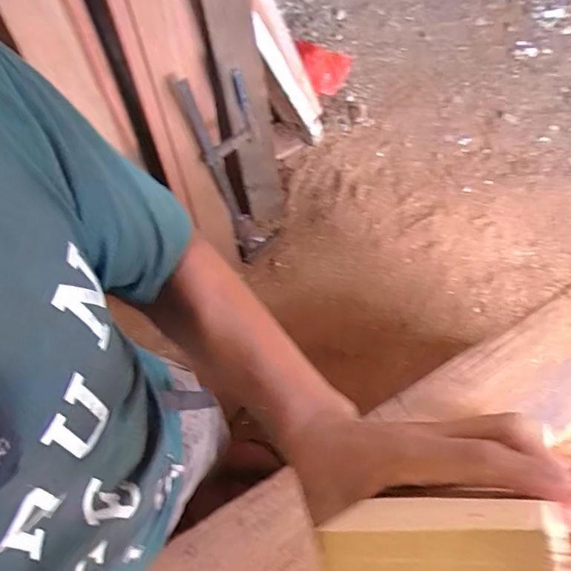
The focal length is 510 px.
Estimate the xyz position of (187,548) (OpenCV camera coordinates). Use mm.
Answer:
(-138, 369, 717)

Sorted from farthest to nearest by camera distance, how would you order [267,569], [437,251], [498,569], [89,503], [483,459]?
[437,251] → [267,569] → [89,503] → [483,459] → [498,569]

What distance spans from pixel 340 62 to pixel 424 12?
683mm

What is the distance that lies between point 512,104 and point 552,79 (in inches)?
9.68

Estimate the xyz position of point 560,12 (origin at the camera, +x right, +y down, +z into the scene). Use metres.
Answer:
(1.231, -1.218, 2.286)

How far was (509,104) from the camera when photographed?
2099 mm

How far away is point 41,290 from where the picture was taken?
0.864 ft

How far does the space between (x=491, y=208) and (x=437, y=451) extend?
5.695ft

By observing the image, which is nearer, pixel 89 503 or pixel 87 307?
pixel 87 307

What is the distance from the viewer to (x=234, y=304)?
0.42 m

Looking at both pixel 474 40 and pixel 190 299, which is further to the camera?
pixel 474 40

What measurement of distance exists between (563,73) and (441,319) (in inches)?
52.78

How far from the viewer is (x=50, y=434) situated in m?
0.27

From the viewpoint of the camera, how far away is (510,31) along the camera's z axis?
89.82 inches

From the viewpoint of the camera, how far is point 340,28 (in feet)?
6.98

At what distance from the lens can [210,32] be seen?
135.8cm

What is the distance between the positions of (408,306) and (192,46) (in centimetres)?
98.2

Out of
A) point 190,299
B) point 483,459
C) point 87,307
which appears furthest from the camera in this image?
point 190,299

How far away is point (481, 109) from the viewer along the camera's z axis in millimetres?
2073

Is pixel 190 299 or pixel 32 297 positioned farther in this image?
pixel 190 299

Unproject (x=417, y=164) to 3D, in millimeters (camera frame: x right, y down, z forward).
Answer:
(485, -444, 1875)

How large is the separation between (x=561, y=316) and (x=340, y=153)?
111.3 centimetres

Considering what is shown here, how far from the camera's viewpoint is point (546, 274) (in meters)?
1.70
